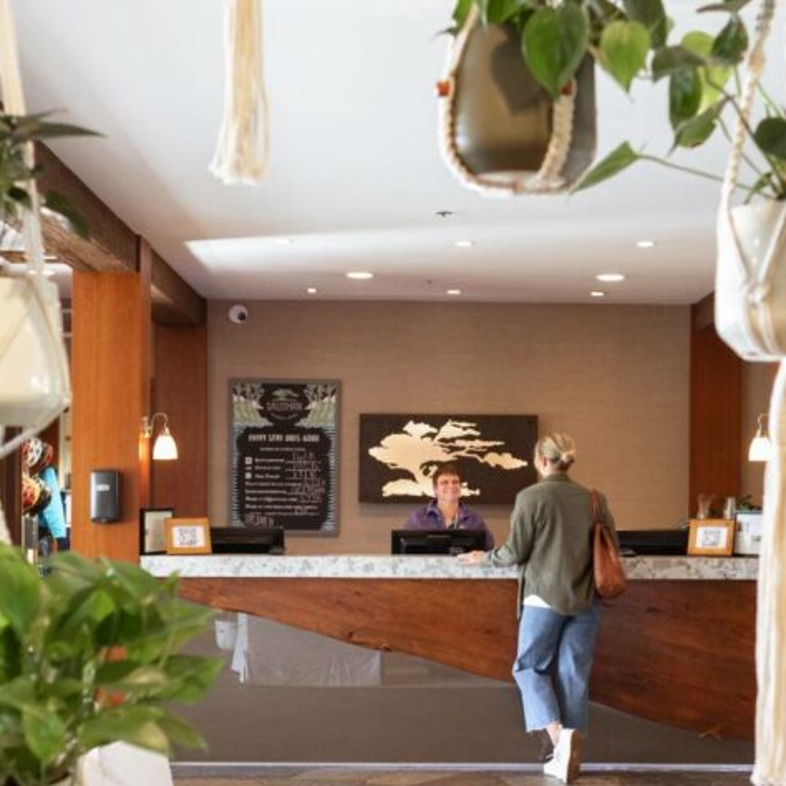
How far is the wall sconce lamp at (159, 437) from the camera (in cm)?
884.4
